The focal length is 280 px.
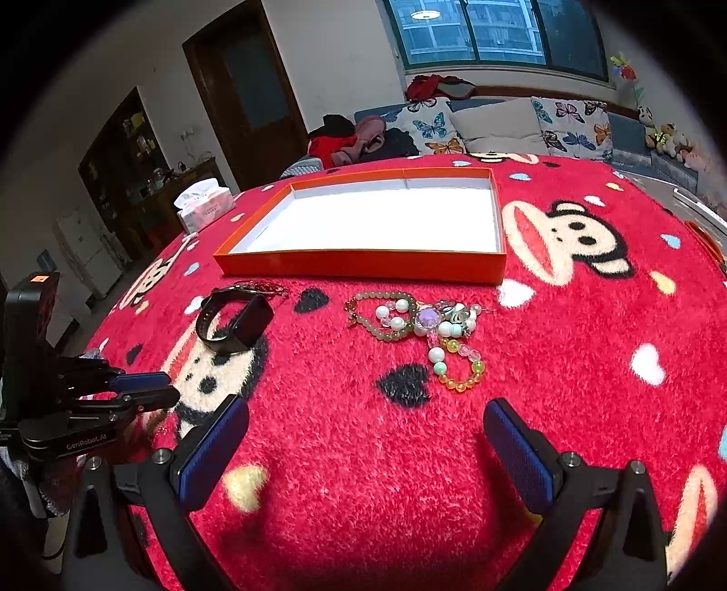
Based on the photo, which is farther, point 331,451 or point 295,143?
point 295,143

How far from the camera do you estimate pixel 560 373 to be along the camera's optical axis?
13.0 centimetres

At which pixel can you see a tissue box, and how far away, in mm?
(204, 207), 481 mm

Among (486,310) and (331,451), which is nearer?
(331,451)

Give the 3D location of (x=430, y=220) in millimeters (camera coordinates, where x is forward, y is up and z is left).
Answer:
(276, 98, -71)

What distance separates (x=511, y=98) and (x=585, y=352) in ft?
6.475

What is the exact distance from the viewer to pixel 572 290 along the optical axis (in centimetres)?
16.9

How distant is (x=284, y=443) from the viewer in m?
0.144

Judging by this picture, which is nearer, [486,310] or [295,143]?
[486,310]

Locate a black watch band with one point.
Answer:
(236, 325)

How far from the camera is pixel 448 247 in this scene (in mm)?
236

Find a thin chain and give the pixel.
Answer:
(263,287)

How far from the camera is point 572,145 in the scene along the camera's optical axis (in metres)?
1.107

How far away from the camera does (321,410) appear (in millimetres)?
155

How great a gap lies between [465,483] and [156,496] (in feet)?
0.401

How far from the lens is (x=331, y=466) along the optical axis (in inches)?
5.10

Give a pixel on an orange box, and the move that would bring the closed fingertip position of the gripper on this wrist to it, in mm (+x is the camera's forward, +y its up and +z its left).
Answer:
[363, 266], offset (97, 75, 1)

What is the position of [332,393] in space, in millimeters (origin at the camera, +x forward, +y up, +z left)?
(162, -47, 19)

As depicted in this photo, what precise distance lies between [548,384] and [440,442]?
0.229ft

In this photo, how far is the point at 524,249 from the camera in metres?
0.216

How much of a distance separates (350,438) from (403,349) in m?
0.067
